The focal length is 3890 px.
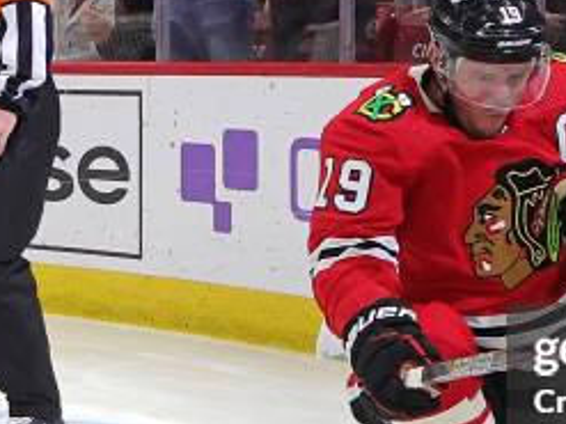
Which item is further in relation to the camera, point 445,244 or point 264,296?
point 264,296

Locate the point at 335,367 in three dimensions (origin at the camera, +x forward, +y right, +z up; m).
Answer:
(9.90, 0.13, -0.40)

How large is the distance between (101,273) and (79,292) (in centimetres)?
18

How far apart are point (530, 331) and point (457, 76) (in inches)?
23.7

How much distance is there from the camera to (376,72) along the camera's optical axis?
10.0m

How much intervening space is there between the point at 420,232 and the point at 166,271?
5.79 m

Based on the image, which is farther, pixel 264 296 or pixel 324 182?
pixel 264 296

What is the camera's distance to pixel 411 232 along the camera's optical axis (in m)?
5.50

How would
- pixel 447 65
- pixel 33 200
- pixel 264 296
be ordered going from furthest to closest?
pixel 264 296 → pixel 33 200 → pixel 447 65

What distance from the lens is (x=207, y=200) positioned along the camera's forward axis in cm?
1098

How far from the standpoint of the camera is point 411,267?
218 inches

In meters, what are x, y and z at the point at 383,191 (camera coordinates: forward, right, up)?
(5.20, 0.13, 0.03)

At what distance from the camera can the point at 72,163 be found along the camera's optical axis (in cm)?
1175

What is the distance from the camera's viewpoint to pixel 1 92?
715 centimetres

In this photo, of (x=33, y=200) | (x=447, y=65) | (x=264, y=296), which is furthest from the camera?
(x=264, y=296)

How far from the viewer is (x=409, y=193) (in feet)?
17.7

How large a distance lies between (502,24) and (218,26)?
6.50 meters

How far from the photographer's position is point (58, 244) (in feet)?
38.9

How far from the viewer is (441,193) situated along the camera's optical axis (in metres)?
5.40

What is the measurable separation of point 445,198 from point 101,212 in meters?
6.21

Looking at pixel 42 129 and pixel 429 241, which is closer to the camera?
pixel 429 241

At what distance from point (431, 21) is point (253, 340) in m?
5.58

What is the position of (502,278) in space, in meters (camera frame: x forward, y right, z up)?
(5.54, 0.31, -0.09)
